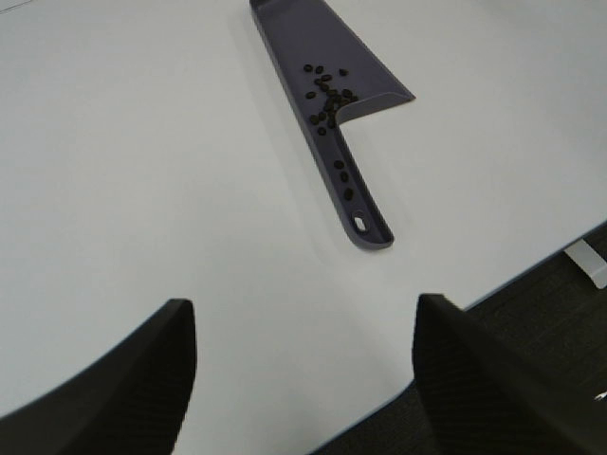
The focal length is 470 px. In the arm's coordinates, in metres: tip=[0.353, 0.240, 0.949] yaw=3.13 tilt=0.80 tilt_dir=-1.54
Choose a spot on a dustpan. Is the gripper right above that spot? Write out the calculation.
Dustpan: pixel (322, 48)
Going straight down, the gripper lands at: (305, 389)
Gap right in the image ≈ 0.017 m
Gap up in the image ≈ 0.336 m
Image right, in the arm's axes = (cos(yaw), sin(yaw)) = (cos(3.13), sin(3.13)) = (-1.000, 0.012)
Image up, in the arm's axes = (-sin(yaw), cos(yaw)) = (-0.012, -1.000)
Move = gap right * image right + gap up * image up = 0.017 * (-1.000, 0.012) + 0.336 * (-0.012, -1.000) = (-0.021, -0.336) m
Goal = tip + move = (0.353, 0.240) + (-0.021, -0.336) = (0.332, -0.096) m
Length of the move = sqrt((-0.021)^2 + (-0.336)^2) = 0.337 m
Lined up (within 0.02 m)? 0.337 >= 0.02, so no
